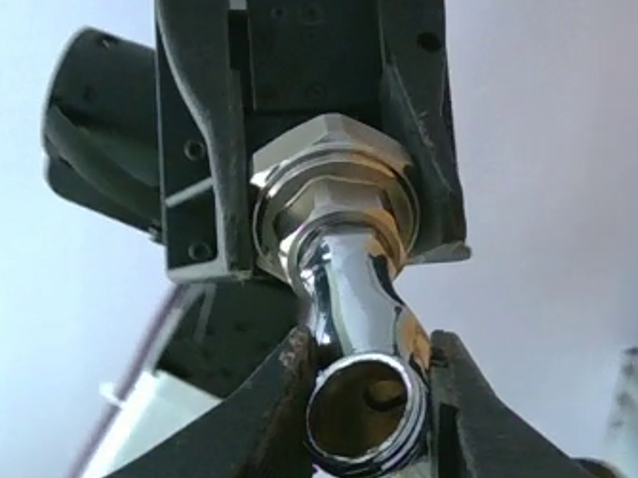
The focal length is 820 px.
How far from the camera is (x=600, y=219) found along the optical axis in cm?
71.1

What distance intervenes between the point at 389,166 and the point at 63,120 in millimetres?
188

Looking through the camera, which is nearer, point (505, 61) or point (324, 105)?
point (324, 105)

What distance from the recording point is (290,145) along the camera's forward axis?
184 millimetres

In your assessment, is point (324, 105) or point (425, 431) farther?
point (324, 105)

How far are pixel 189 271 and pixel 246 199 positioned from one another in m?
0.06

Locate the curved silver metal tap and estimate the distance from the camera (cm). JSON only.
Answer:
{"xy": [360, 353], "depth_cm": 13.5}

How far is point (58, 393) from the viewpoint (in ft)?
2.60

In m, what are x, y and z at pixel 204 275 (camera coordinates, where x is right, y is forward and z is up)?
(-0.030, 0.225, -0.010)

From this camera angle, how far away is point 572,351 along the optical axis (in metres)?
0.74

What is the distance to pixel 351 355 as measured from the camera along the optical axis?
135 mm

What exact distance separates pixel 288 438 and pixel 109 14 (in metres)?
0.68

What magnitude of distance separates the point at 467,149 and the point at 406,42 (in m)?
0.50

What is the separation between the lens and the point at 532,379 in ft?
2.44

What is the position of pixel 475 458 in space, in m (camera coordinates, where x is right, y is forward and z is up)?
(0.017, 0.088, -0.024)

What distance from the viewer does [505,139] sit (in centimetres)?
71.0

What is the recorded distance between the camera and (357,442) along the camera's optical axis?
5.04 inches

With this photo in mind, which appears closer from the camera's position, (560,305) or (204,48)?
(204,48)
